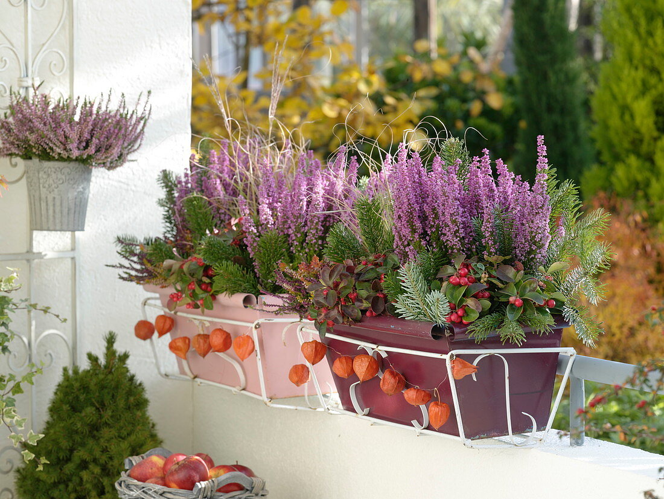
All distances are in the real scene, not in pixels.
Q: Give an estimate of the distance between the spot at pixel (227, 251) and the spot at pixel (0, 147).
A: Estimated: 584 millimetres.
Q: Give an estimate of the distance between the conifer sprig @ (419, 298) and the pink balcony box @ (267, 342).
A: Estimated: 460 millimetres.
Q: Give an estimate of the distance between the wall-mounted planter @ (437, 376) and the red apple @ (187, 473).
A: Estimated: 539 millimetres.
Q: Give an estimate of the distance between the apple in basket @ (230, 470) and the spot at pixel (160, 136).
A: Estimated: 878 millimetres.
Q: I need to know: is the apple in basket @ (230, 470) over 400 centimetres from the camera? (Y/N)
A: N
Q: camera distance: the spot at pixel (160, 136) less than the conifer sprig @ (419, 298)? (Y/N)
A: N
